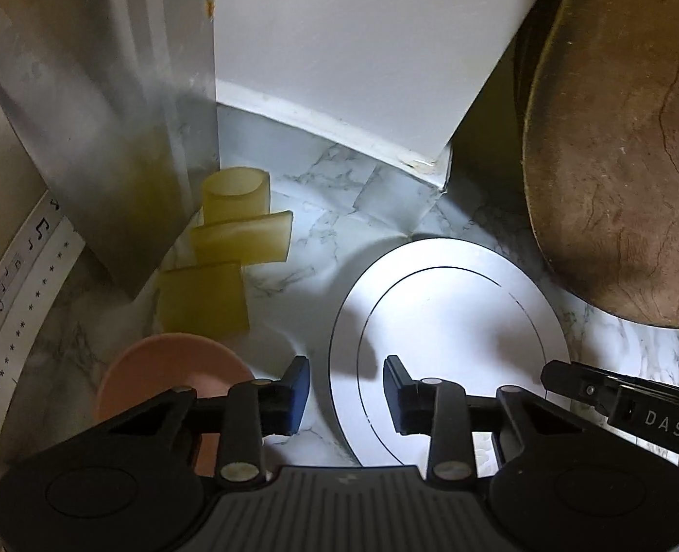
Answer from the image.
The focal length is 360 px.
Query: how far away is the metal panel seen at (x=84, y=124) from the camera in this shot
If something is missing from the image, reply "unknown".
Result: 9.0 cm
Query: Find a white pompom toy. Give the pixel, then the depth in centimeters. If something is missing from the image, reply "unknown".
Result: unknown
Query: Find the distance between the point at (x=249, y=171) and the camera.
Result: 16.9 cm
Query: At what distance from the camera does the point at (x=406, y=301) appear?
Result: 20.2 cm
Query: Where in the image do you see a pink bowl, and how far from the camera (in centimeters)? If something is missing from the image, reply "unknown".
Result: (x=166, y=367), 13.7 cm
